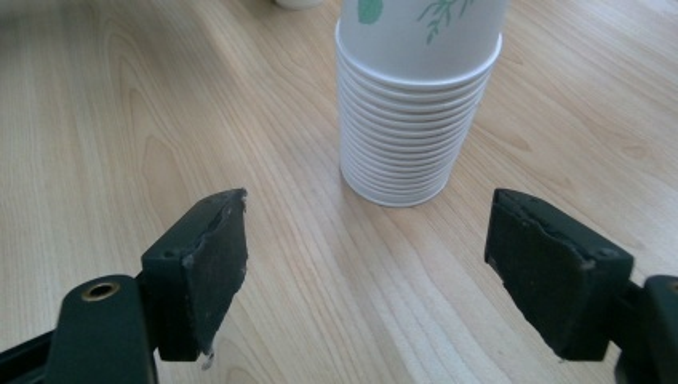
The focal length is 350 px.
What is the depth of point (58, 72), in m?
0.295
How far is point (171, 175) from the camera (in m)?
0.233
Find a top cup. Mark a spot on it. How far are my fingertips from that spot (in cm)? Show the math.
Where the fingertips would meet: pixel (365, 212), depth ≈ 11.2 cm
Top cup: pixel (419, 40), depth ≈ 12.3 cm
Ahead = object depth - fingertip depth = 12.3 - 11.2 = 1.1 cm
Right of the fingertips ≈ 2.0 cm
Down from the fingertips ≈ -6.0 cm
Straight-line distance = sqrt(ahead^2 + right^2 + down^2) = sqrt(1.1^2 + 2.0^2 + (-6.0)^2) = 6.4 cm
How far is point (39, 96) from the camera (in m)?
0.280
